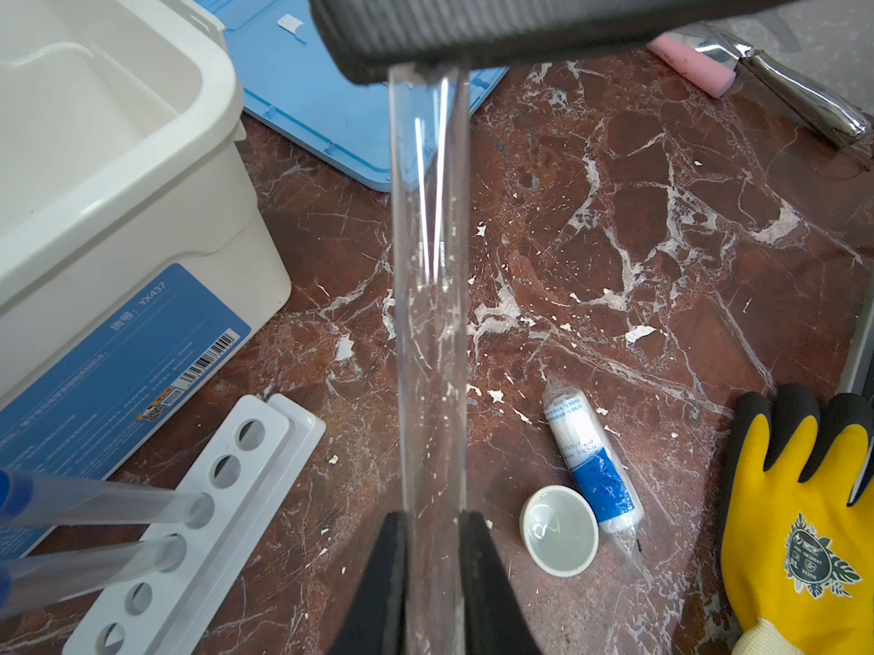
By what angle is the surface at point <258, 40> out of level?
Approximately 1°.
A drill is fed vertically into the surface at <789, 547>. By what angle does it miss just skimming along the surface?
Approximately 71°.
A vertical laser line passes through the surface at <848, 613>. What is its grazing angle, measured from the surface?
Approximately 62°.
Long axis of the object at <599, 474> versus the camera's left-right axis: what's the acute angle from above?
Approximately 65°.
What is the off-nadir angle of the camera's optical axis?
Approximately 22°.
